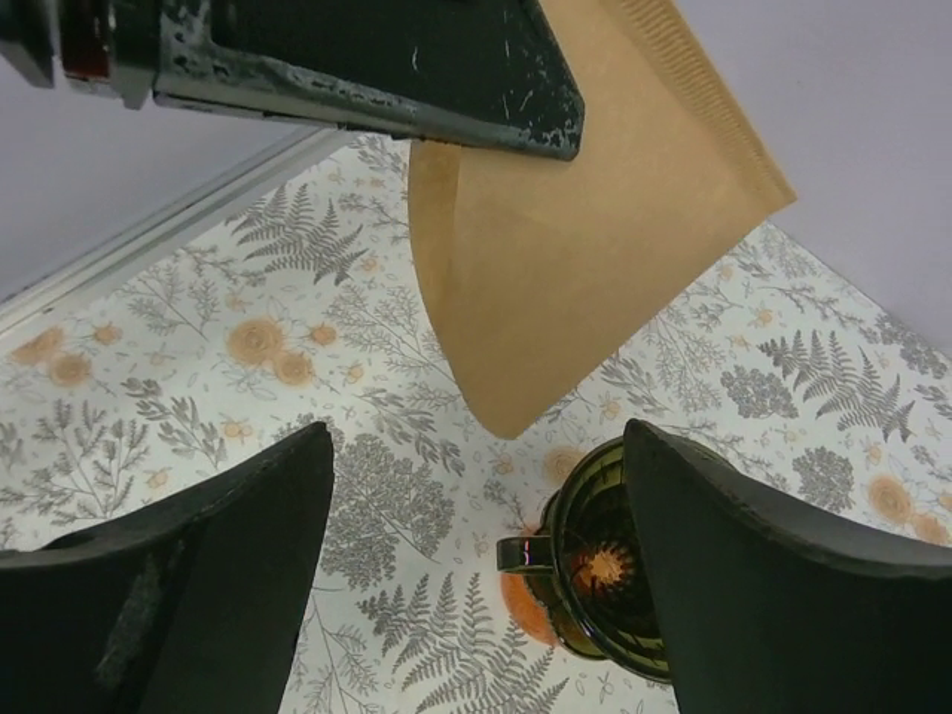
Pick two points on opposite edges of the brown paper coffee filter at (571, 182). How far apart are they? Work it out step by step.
Real span: about 9.1 cm
Edges: (427, 307), (709, 64)
Span in the image = sqrt((709 - 427)^2 + (307 - 64)^2) = 372 px
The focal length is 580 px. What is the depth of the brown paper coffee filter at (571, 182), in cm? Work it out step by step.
Depth = focal length * real span / span in the image = 580 * 9.1 / 372 = 14.2 cm
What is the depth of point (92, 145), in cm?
47.8
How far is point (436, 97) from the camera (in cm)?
9.9
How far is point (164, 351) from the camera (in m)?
0.474
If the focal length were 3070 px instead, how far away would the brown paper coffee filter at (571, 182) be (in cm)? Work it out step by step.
Depth = focal length * real span / span in the image = 3070 * 9.1 / 372 = 75.1 cm
